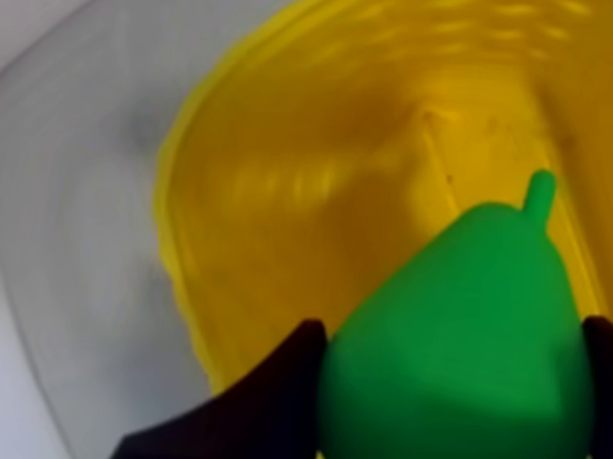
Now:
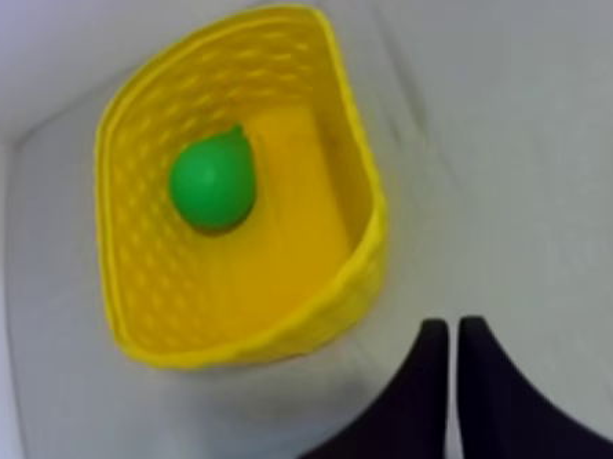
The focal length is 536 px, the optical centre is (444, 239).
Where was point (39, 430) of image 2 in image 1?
out of view
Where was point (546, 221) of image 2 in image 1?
out of view
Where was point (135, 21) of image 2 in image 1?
out of view
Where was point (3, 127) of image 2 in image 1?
out of view
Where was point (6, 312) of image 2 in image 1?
[11, 350]
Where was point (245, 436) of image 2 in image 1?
out of view
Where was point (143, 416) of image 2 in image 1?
out of view
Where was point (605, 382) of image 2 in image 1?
out of view
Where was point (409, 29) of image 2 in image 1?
out of view
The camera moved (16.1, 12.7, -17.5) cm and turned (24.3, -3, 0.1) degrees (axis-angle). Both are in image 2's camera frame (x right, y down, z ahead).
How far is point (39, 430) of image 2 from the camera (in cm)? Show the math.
Same point in image 1: out of view, so can't triangulate
Estimated depth ≈ 38.3 cm
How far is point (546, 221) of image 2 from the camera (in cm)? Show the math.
Same point in image 1: out of view, so can't triangulate
Estimated depth ≈ 38.3 cm
